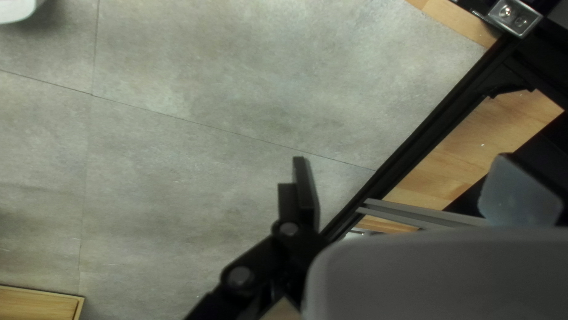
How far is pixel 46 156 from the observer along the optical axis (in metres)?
0.307

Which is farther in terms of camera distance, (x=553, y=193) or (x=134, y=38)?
(x=134, y=38)

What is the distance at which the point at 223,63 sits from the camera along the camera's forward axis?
26.2 cm

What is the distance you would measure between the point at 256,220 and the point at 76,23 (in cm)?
28.6

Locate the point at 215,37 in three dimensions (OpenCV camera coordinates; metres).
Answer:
(-0.051, -0.097, 0.247)

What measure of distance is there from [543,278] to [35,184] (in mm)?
408

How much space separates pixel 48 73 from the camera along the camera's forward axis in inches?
9.86

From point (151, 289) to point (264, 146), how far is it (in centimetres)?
35.2

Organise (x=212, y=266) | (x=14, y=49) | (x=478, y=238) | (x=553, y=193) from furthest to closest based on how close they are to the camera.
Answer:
(x=212, y=266)
(x=14, y=49)
(x=553, y=193)
(x=478, y=238)

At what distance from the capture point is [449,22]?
26.2 cm

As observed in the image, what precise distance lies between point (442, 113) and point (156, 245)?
0.386 m

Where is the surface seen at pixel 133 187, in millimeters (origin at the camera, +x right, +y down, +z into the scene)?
(-163, 28, 352)

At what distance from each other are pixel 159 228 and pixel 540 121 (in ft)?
1.542

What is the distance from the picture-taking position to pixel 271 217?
0.422 meters

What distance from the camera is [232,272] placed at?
0.098 m

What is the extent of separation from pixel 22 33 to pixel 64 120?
0.254 feet

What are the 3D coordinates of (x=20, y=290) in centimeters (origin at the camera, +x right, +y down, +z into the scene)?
(-38.1, 18.6, 46.4)

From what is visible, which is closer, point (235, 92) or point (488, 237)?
point (488, 237)

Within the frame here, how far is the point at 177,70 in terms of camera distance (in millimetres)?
262

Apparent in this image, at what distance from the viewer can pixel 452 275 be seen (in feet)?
0.233

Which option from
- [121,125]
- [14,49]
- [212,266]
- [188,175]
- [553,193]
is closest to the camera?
[553,193]

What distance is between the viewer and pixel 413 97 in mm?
310

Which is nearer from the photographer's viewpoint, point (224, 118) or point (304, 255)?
point (304, 255)
